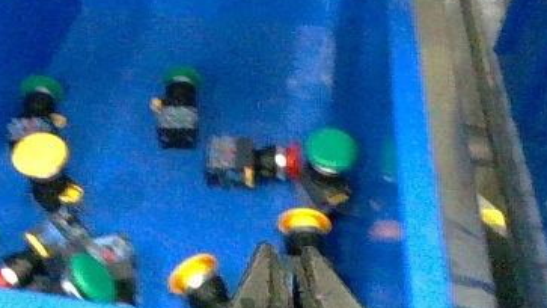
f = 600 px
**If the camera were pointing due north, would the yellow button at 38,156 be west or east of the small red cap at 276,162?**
west

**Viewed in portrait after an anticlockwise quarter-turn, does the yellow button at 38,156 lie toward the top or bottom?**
bottom

